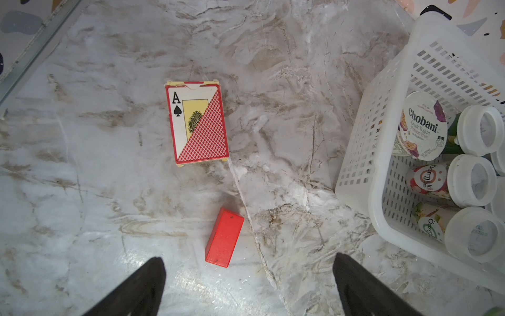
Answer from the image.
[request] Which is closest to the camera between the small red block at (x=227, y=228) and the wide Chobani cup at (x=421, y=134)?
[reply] the small red block
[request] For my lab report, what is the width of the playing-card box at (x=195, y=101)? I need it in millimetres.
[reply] 63 millimetres
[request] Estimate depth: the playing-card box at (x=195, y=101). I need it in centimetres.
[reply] 21.6 centimetres
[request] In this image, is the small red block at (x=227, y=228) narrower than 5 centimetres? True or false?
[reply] true
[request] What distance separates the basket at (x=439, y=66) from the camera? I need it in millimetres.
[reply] 232 millimetres
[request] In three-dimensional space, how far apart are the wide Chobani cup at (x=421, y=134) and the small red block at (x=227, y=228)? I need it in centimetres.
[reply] 28.8 centimetres
